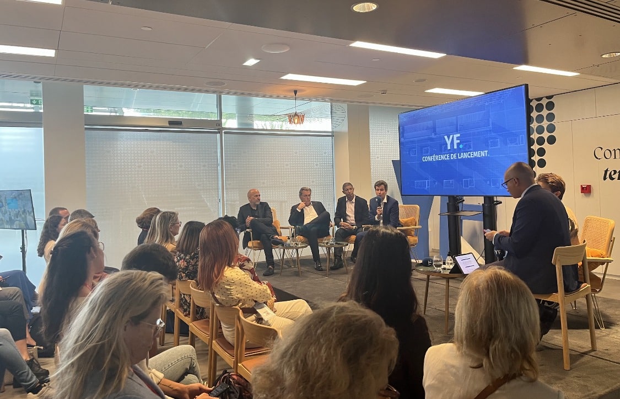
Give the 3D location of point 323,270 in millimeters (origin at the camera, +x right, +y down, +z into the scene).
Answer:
(224, 1146, 7582)

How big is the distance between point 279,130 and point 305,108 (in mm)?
747

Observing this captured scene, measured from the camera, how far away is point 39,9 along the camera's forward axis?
363cm

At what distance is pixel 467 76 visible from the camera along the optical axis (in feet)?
21.5

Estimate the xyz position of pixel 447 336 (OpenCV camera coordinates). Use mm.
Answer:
(1206, 1206, 4102)

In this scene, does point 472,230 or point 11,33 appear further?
point 472,230

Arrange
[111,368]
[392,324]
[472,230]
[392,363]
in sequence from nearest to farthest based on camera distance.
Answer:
[392,363] → [111,368] → [392,324] → [472,230]

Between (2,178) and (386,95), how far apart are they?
19.7 feet

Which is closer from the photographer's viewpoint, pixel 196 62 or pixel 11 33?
pixel 11 33

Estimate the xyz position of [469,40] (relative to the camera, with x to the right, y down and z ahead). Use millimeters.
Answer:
(1405, -1400, 4102)

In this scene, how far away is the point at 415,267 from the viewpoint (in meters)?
4.57

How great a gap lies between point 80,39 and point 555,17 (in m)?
4.11

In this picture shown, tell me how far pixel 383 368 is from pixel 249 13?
2.91 m

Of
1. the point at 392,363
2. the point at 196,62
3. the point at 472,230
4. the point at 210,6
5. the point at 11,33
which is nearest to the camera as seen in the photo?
the point at 392,363

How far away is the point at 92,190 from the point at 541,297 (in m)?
6.42

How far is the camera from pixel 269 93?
747 centimetres

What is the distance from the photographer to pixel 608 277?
6.96 m

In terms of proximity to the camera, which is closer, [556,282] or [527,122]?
[556,282]

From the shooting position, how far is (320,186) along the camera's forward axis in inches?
371

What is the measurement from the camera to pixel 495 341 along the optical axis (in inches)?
55.7

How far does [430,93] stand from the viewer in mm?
7805

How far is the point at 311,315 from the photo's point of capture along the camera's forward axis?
108cm

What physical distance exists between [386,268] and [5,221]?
5155mm
